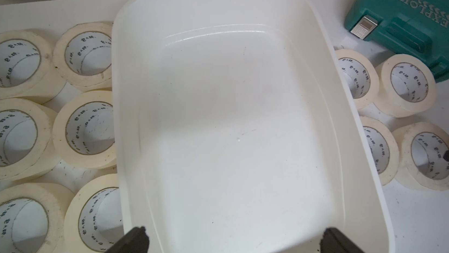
<question>what sideways move puts the gripper in line with the masking-tape roll at 425,172? Use centimetres. Reply in plain English.</question>
<answer>I'd say 35.7 centimeters right.</answer>
<question>How far does the hand have to reach forward to get level with the masking-tape roll at 425,172? Use centimetres. Reply in plain English.</question>
<answer>Looks like 21.1 centimeters.</answer>
